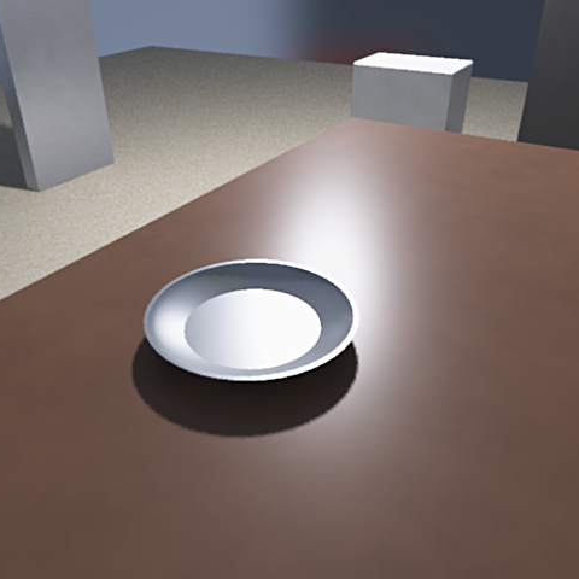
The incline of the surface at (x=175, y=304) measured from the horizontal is 27°.
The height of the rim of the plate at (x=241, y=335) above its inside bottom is 1 cm.
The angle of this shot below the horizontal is 31°.
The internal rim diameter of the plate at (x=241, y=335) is 13 cm.
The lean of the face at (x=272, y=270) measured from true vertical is 59°.
